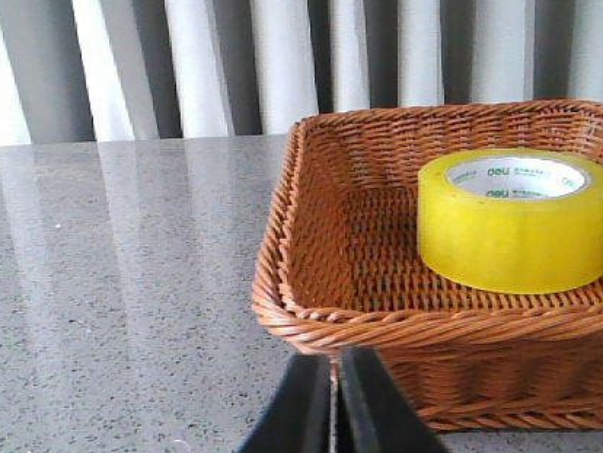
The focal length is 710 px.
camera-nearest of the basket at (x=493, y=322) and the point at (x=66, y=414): basket at (x=493, y=322)
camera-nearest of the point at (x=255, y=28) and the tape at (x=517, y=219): tape at (x=517, y=219)
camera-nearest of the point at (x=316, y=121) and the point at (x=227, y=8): point at (x=316, y=121)
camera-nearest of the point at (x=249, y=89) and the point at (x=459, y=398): point at (x=459, y=398)
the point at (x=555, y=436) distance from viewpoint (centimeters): 28.8
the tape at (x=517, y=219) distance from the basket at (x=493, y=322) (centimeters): 13.0
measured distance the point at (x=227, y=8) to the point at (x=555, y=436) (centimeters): 58.8
